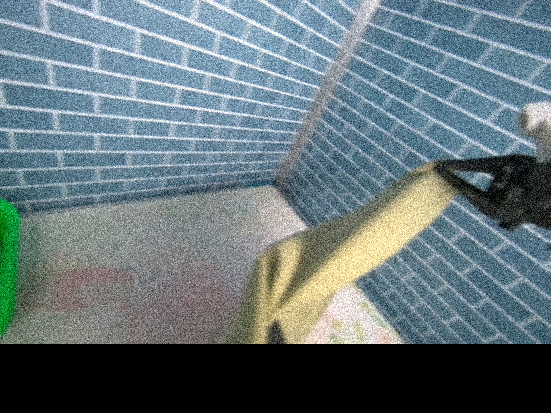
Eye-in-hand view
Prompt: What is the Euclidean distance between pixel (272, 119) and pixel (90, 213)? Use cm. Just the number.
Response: 55.3

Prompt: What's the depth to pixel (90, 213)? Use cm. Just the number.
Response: 47.7

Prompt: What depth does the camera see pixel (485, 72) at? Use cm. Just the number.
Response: 54.2

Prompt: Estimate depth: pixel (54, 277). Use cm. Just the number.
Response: 36.7

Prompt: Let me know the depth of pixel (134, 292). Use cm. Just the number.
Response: 40.4

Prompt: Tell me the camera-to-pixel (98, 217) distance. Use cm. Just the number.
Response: 48.0

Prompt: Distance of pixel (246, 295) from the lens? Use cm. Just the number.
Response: 9.8

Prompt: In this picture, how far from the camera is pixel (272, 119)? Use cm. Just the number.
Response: 76.9

